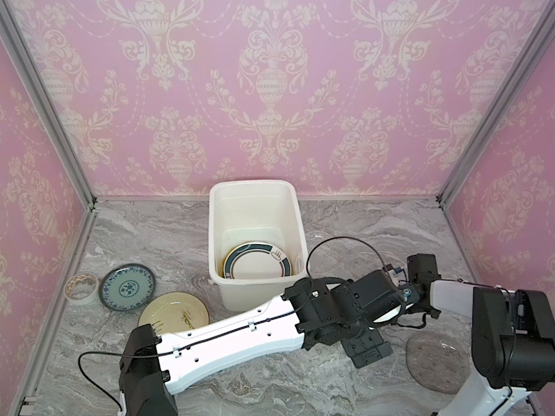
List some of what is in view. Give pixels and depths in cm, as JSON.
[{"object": "cream plate bamboo pattern", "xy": [174, 312], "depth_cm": 96.2}, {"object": "teal patterned small plate", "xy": [128, 286], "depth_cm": 101.8}, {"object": "clear glass plate", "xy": [438, 361], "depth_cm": 89.0}]
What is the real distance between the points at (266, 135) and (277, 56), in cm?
22.9
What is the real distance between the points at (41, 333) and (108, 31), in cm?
78.4
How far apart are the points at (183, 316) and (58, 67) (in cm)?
70.3
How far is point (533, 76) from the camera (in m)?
0.904
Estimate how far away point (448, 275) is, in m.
1.047
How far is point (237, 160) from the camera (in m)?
1.146
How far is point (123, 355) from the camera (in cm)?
50.0
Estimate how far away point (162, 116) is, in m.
1.038
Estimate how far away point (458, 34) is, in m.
0.864
